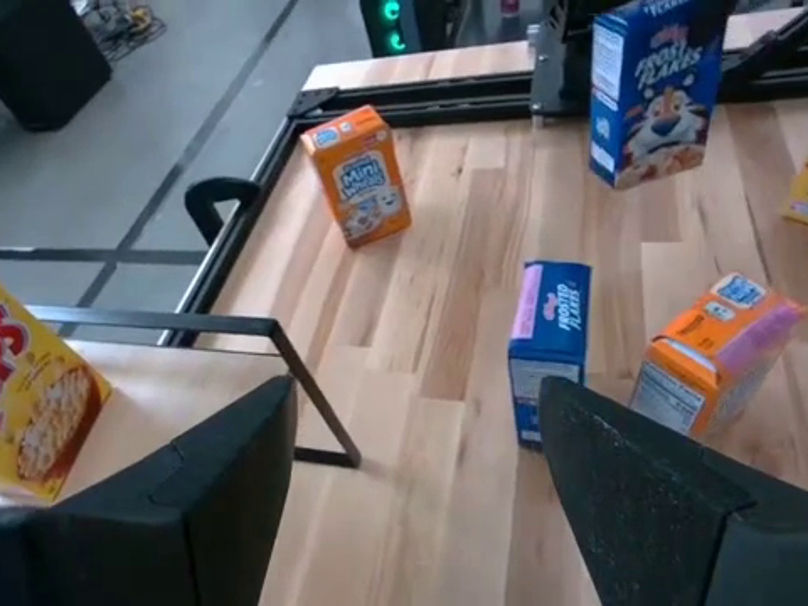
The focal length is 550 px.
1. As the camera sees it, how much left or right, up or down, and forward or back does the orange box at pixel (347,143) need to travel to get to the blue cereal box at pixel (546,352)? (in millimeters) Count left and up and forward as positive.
(-119, -172, -190)
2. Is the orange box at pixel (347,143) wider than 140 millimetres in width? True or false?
false
